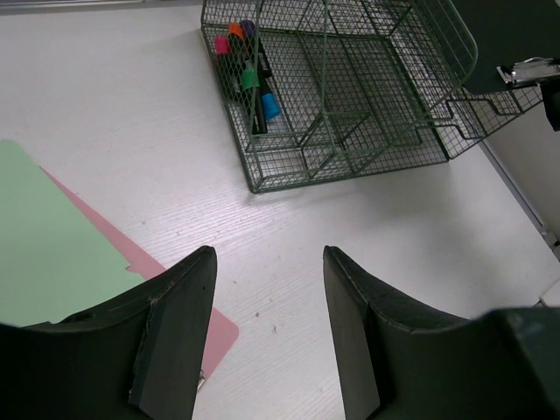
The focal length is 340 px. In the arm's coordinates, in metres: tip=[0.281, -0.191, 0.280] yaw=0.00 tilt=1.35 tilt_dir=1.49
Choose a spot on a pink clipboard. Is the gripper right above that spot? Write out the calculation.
Pink clipboard: pixel (222, 336)
Where the gripper would land: (197, 329)
Offset right in the picture ≈ 0.028 m
Offset up in the picture ≈ -0.007 m
Picture right, in the arm's axes = (cos(yaw), sin(yaw)) = (cos(0.00), sin(0.00)) = (1.000, 0.000)
Picture up, in the arm's axes = (-sin(yaw), cos(yaw)) = (0.000, 1.000)
Move = offset right · picture right + offset up · picture up = 0.028 · (1.000, 0.000) + (-0.007) · (0.000, 1.000) = (0.028, -0.007) m
Target = tip + move = (0.281, -0.191) + (0.028, -0.007) = (0.309, -0.198) m
Distance to move = √(0.028² + (-0.007)²) = 0.029 m
Lined up (within 0.02 m)? 0.029 ≥ 0.02, so no
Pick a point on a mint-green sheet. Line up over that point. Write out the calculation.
Mint-green sheet: pixel (61, 269)
Where the gripper would land: (197, 329)
Offset right in the picture ≈ -0.144 m
Offset up in the picture ≈ 0.053 m
Picture right, in the arm's axes = (cos(yaw), sin(yaw)) = (cos(0.00), sin(0.00)) = (1.000, 0.000)
Picture up, in the arm's axes = (-sin(yaw), cos(yaw)) = (0.000, 1.000)
Move = offset right · picture right + offset up · picture up = -0.144 · (1.000, 0.000) + 0.053 · (0.000, 1.000) = (-0.144, 0.053) m
Target = tip + move = (0.281, -0.191) + (-0.144, 0.053) = (0.137, -0.138) m
Distance to move = √((-0.144)² + 0.053²) = 0.153 m
Lined up before moving (within 0.02 m)? 0.153 ≥ 0.02, so no
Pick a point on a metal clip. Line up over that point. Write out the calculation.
Metal clip: pixel (535, 70)
Where the gripper would land: (197, 329)
Offset right in the picture ≈ 0.326 m
Offset up in the picture ≈ 0.265 m
Picture right, in the arm's axes = (cos(yaw), sin(yaw)) = (cos(0.00), sin(0.00)) = (1.000, 0.000)
Picture up, in the arm's axes = (-sin(yaw), cos(yaw)) = (0.000, 1.000)
Move = offset right · picture right + offset up · picture up = 0.326 · (1.000, 0.000) + 0.265 · (0.000, 1.000) = (0.326, 0.265) m
Target = tip + move = (0.281, -0.191) + (0.326, 0.265) = (0.607, 0.074) m
Distance to move = √(0.326² + 0.265²) = 0.420 m
Lined up before moving (within 0.02 m)? 0.420 ≥ 0.02, so no
